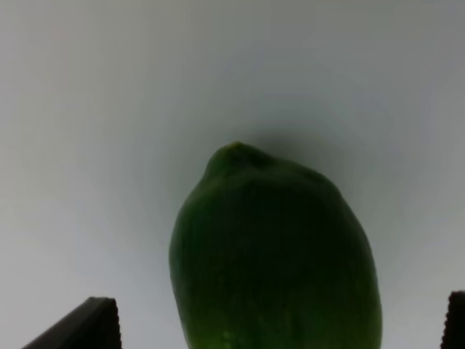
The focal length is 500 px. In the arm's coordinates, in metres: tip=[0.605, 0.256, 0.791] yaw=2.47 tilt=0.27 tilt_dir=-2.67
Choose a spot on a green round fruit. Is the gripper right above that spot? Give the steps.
Green round fruit: pixel (276, 269)
Where the gripper would land: (281, 310)
Gap right in the picture ≈ -0.003 m
Gap up in the picture ≈ 0.015 m
Picture right, in the arm's axes = (cos(yaw), sin(yaw)) = (cos(2.47), sin(2.47)) = (-0.783, 0.622)
Picture up, in the arm's axes = (-sin(yaw), cos(yaw)) = (-0.622, -0.783)
Move = gap right · picture right + gap up · picture up = -0.003 · (-0.783, 0.622) + 0.015 · (-0.622, -0.783) = (-0.007, -0.014) m
Target = tip + move = (0.605, 0.256) + (-0.007, -0.014) = (0.598, 0.242) m
Length of the move = √((-0.007)² + (-0.014)²) = 0.016 m
Lined up (within 0.02 m)? 0.016 < 0.02, so yes
